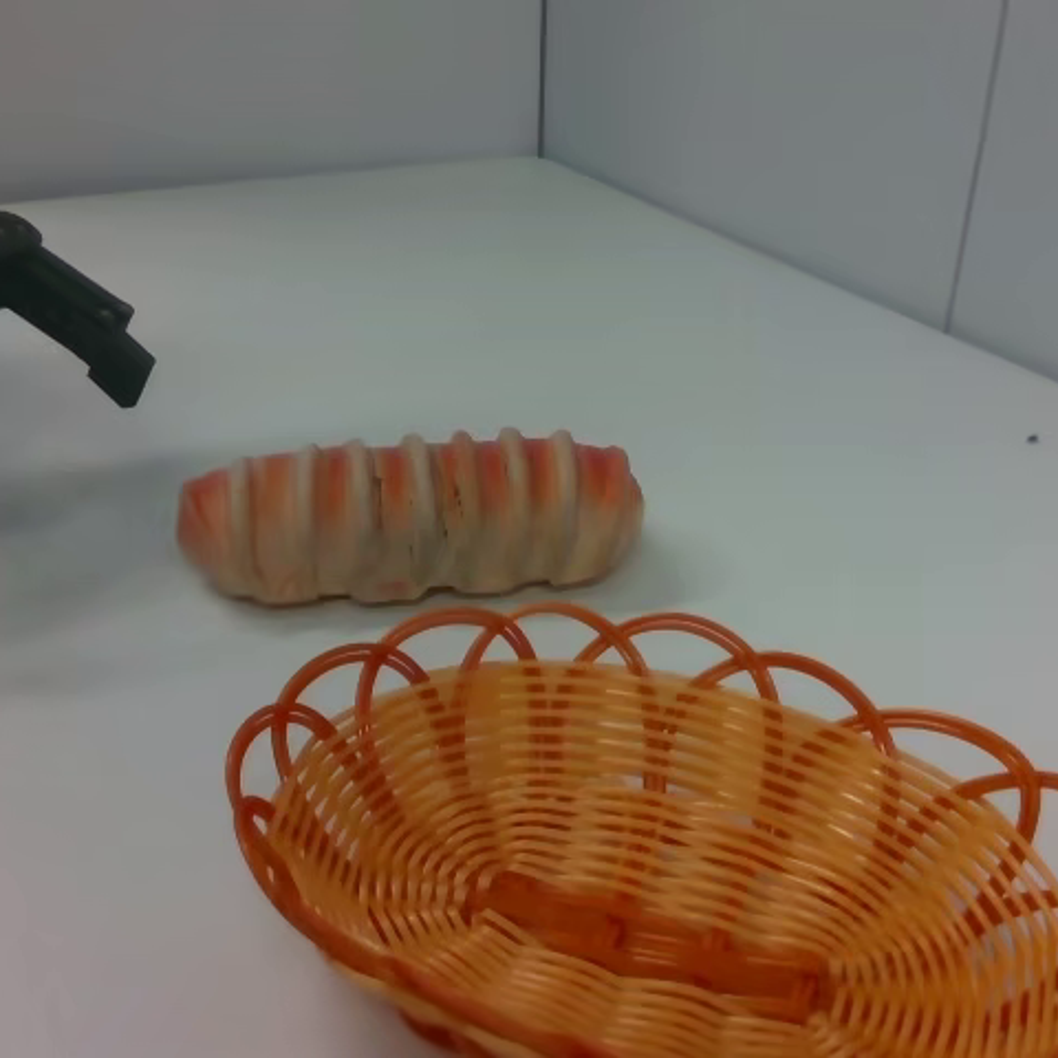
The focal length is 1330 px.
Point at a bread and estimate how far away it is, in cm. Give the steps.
Position in the image: (415, 514)
Opposite edges: (180, 539), (643, 497)
Apparent size = √((643 − 180)² + (539 − 497)²) = 465 px
Real size ≈ 14.7 cm
Depth = focal length × real size / apparent size = 1330 × 14.7 / 465 = 42.0 cm
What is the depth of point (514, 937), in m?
0.28
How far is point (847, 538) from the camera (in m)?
0.46
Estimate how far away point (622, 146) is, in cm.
90.3
